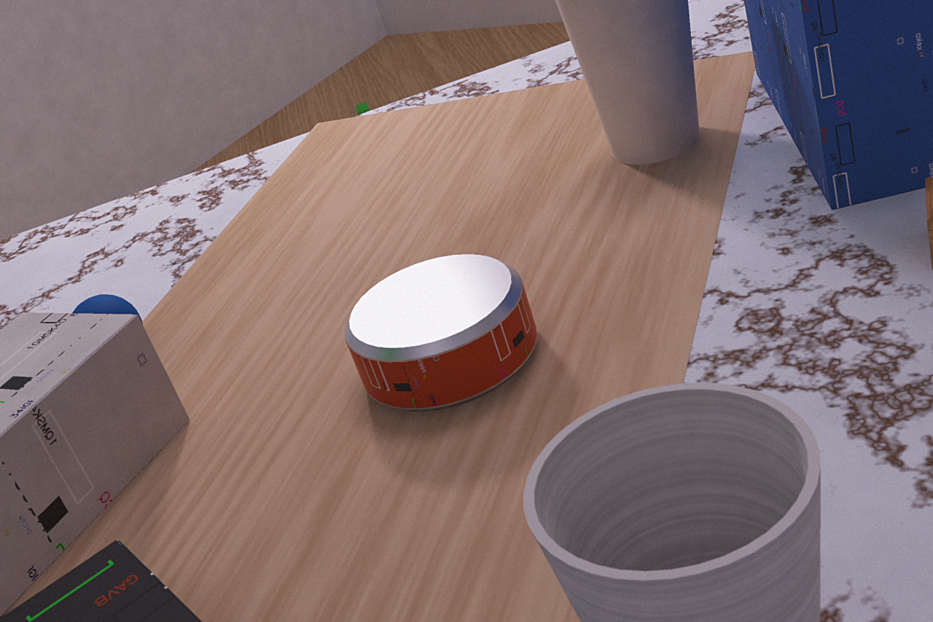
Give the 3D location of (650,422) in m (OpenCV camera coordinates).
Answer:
(0.053, 0.032, 0.345)

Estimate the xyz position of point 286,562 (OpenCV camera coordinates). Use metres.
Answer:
(-0.070, 0.099, 0.465)

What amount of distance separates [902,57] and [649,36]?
0.468 ft

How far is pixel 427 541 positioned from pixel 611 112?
0.31m

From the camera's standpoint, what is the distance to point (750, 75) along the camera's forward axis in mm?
746

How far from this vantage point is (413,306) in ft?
1.77

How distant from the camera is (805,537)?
291 mm

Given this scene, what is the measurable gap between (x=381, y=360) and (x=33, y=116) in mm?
2842

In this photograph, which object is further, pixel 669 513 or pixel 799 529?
pixel 669 513

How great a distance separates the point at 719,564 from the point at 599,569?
0.03m

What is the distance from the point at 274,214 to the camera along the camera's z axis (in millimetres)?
775

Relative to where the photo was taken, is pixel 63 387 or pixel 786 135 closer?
pixel 63 387

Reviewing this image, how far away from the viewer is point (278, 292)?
0.67m

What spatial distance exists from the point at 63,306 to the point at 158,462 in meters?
0.23

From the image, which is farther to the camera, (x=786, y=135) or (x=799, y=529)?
(x=786, y=135)

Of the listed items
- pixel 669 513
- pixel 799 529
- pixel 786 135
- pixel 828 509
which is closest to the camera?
pixel 799 529

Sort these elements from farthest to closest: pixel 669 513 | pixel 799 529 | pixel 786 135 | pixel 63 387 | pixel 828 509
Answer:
1. pixel 786 135
2. pixel 63 387
3. pixel 828 509
4. pixel 669 513
5. pixel 799 529

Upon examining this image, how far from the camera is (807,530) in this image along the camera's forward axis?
290 mm

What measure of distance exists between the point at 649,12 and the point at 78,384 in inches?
13.54

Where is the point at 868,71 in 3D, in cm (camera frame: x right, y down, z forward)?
(18.3, -10.9, 54.0)

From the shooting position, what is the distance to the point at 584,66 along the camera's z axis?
2.175 feet

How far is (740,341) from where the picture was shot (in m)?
0.51

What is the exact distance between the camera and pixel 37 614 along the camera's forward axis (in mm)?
437
